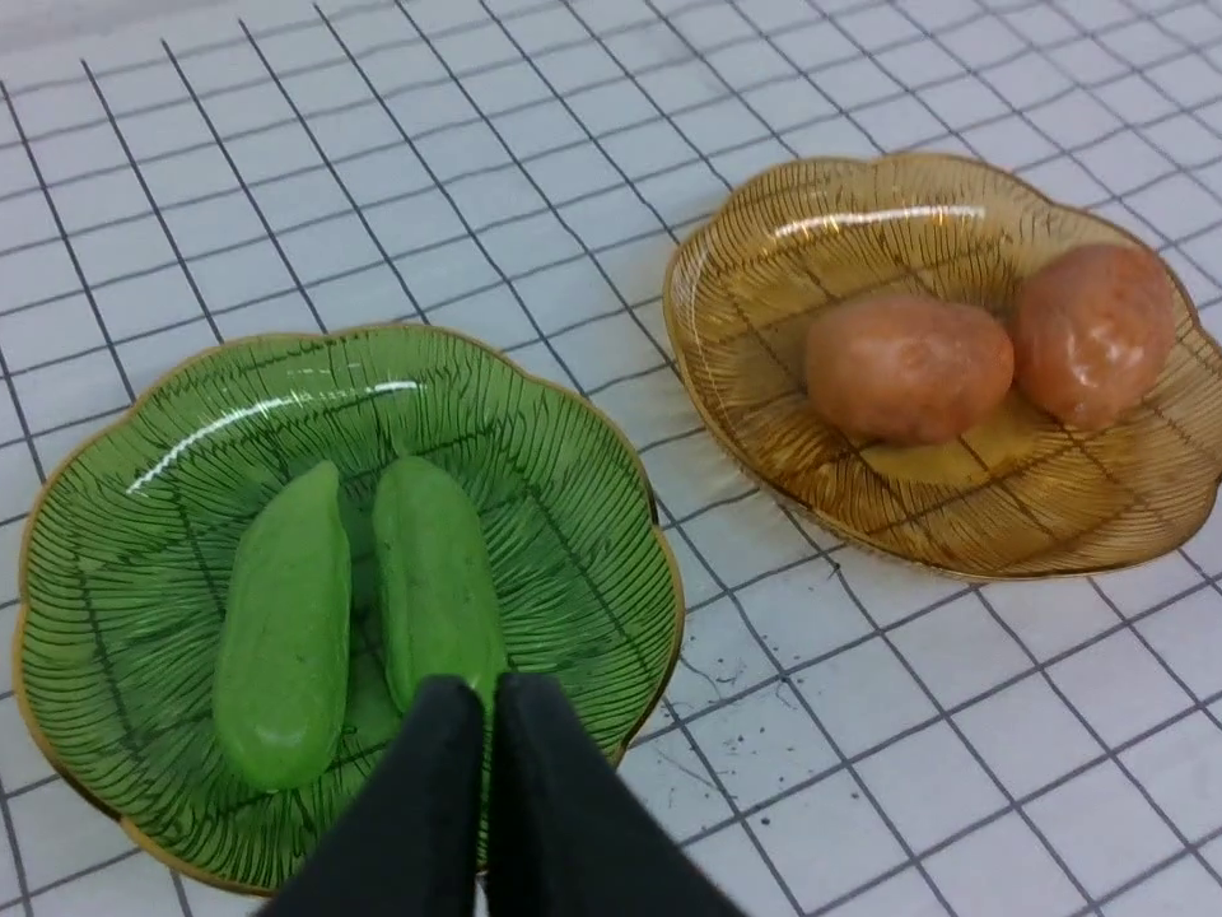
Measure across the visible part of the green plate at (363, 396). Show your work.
Physical size ≈ 24.5 cm
Opposite edges: (20, 703), (642, 470)
Size in pixels = √((642 - 20)² + (703 - 470)²) = 664 px
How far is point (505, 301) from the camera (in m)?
0.560
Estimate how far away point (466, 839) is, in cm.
8.5
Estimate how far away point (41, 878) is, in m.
0.396
